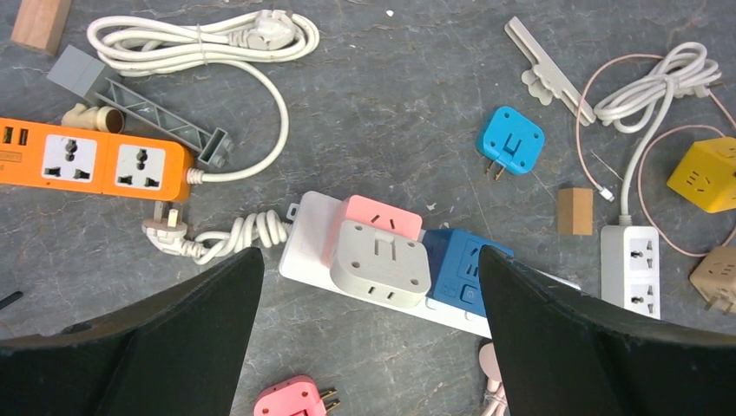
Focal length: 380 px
> Is the gripper's fingertip position short of the orange power strip at (95, 160) after moving 20 cm forward? Write 1 for yes and 0 for no.
0
> If the gripper stays perfectly still, does the orange power strip at (95, 160) have to move to the right to line up with it? Write 1 for yes and 0 for no.
1
> In this photo, is the blue plug at (456, 269) on the right or the left side of the gripper?
right
> What vertical direction in the picture is the blue plug at (456, 269) from the orange power strip at (95, 160), up or down?
down
